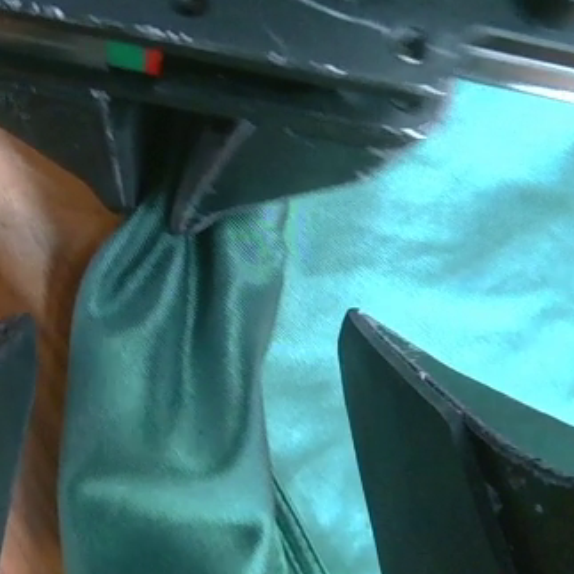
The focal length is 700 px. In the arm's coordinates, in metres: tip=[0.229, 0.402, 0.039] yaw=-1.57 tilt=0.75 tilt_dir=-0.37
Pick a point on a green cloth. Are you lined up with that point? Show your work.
Green cloth: pixel (539, 247)
Spot straight below the gripper: (165, 311)
Offset right in the image: about 0.121 m
Offset up in the image: about 0.006 m
Image right, in the arm's axes = (cos(yaw), sin(yaw)) = (cos(-1.57), sin(-1.57)) = (0.001, -1.000)
Image up, in the arm's axes = (-sin(yaw), cos(yaw)) = (1.000, 0.001)
Move = offset right * image right + offset up * image up = 0.121 * (0.001, -1.000) + 0.006 * (1.000, 0.001) = (0.006, -0.121) m
New position = tip + move = (0.229, 0.402) + (0.006, -0.121) = (0.235, 0.281) m
Distance to move = sqrt(0.006^2 + (-0.121)^2) = 0.121 m
Lined up (within 0.02 m)? 0.121 >= 0.02, so no
